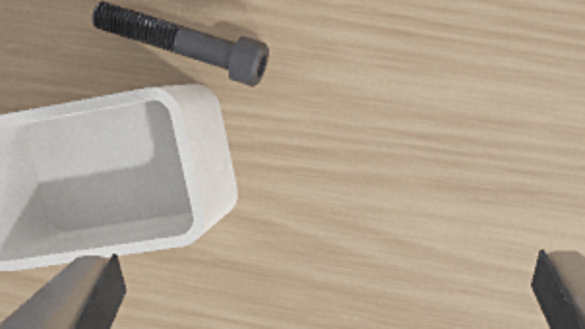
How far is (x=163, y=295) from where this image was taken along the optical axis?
25.8cm

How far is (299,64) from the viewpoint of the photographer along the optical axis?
0.741 ft

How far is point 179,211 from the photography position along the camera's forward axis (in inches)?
9.65

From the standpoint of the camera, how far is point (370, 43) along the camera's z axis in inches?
8.60

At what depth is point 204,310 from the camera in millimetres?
255

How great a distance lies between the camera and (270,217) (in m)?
0.24

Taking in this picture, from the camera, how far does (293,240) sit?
0.789ft

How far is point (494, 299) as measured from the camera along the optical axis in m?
0.23

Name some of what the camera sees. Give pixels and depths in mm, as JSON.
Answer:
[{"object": "bolt", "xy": [186, 41], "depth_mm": 218}, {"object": "tray", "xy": [95, 177], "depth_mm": 250}]
